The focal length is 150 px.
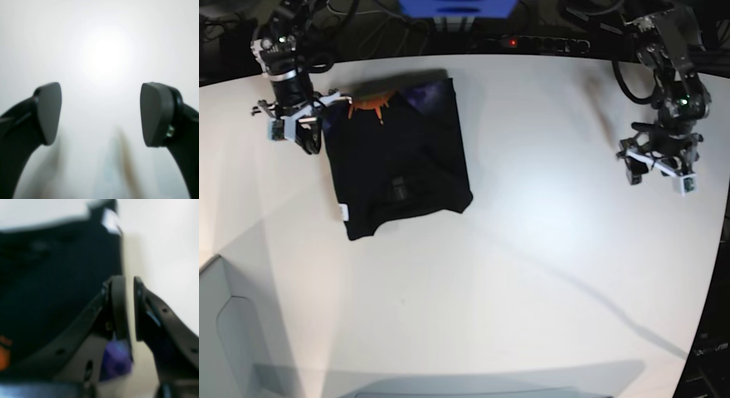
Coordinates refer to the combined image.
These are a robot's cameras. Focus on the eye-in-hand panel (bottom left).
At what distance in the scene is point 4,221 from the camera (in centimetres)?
29.6

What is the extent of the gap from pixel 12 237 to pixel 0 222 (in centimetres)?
4.9

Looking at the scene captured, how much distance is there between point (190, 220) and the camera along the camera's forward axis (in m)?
0.22

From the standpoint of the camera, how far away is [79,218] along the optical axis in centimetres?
26.7

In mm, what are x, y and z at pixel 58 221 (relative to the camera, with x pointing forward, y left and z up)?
(272, 66, 129)

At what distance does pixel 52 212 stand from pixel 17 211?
0.07 m

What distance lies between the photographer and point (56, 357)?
2.19 inches

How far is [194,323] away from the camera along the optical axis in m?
0.17

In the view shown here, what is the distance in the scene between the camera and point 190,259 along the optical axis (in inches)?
7.80

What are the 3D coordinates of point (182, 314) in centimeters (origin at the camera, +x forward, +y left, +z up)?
(17.3, -10.4, -2.0)

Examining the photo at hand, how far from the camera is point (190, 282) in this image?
0.19 m

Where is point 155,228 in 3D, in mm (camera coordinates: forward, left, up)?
(230, -90, 112)

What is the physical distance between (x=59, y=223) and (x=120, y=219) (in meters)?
0.10

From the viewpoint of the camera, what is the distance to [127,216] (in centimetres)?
25.2

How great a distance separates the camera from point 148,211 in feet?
0.81

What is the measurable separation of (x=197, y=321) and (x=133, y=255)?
0.13 meters
